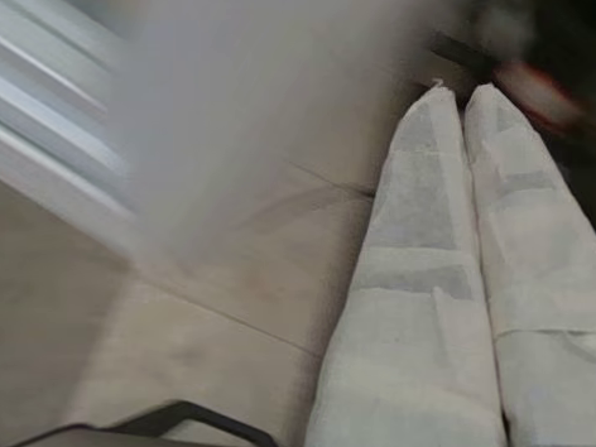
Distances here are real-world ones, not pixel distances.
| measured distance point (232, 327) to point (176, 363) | 0.4 ft |
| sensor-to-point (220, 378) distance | 4.3 ft |
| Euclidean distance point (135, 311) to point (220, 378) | 0.5 ft |
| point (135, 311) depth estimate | 4.3 ft |
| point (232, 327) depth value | 4.5 ft |
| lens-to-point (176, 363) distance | 4.3 ft |
